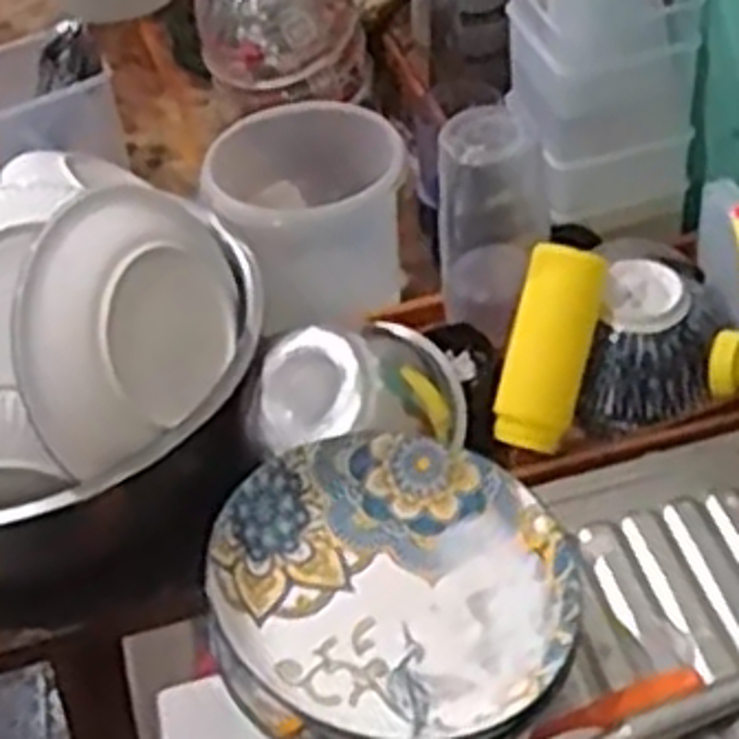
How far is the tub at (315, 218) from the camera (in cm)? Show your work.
Edge pixels: (300, 102), (300, 327)
Actual size ≈ 20.3 cm
Size in the image = 327 - 102 = 225 px
Focal length ≈ 1310 px
Distance from the camera = focal length × actual size / size in the image = 1310 × 20.3 / 225 = 118.2 cm
